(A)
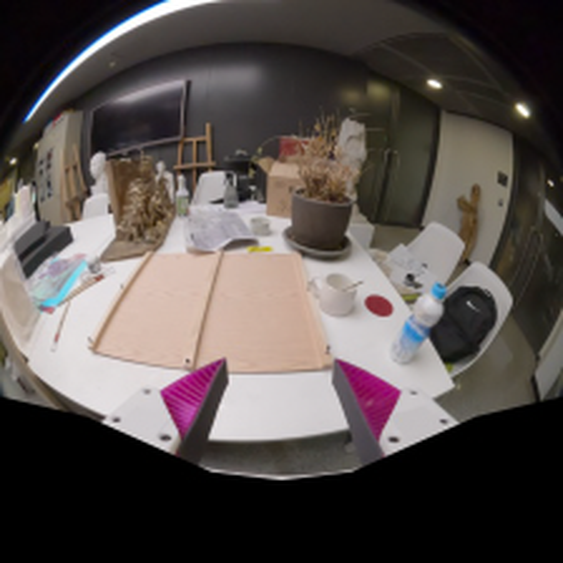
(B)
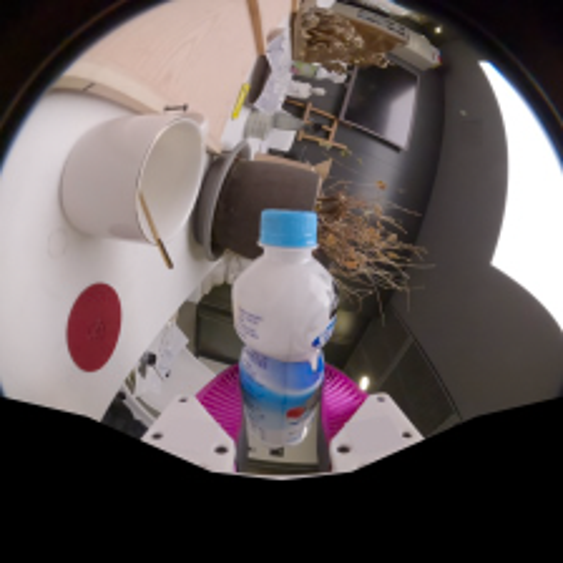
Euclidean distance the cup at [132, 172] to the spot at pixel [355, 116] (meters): 2.72
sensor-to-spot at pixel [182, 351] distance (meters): 1.17
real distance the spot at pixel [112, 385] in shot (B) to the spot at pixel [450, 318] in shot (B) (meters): 2.42
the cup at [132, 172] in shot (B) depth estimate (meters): 0.07
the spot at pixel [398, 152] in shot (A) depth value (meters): 2.73
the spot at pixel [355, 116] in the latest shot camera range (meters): 1.88
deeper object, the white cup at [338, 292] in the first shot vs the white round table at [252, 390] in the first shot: white cup
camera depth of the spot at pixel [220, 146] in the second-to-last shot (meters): 2.21
